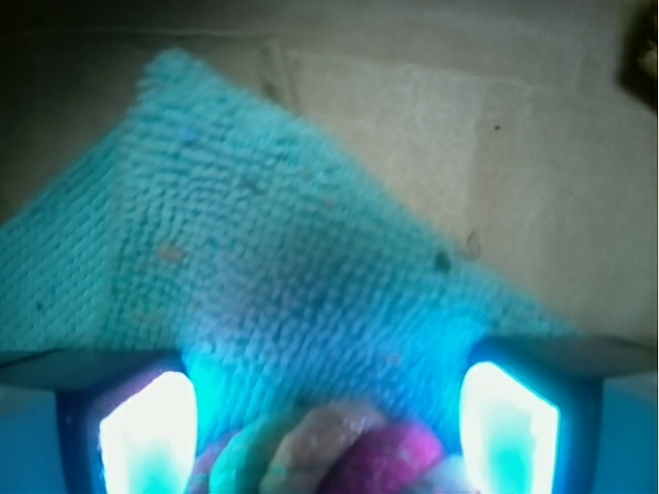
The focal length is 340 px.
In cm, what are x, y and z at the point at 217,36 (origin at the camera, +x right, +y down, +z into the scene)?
(-1.8, -4.1, 6.3)

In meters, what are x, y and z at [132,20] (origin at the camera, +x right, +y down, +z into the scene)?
(-0.035, -0.045, 0.062)

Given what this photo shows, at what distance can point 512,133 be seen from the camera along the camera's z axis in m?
0.063

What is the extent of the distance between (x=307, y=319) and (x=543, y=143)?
57mm

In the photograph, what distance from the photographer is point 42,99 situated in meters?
0.064

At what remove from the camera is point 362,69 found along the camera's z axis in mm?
63

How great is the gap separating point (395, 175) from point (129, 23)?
0.060m

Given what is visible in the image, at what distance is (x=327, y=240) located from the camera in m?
0.069

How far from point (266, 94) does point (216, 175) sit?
1.8 centimetres

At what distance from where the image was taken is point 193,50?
6.4cm

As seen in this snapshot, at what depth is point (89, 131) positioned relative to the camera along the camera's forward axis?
0.213 ft

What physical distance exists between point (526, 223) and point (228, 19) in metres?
0.069

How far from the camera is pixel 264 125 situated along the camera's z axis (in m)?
0.065

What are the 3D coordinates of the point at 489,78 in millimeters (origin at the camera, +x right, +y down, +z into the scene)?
(33, -32, 61)

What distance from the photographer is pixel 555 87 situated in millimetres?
60

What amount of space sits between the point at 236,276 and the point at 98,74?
1.93 inches

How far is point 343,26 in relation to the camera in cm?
6.1

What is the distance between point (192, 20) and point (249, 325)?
2.39 inches
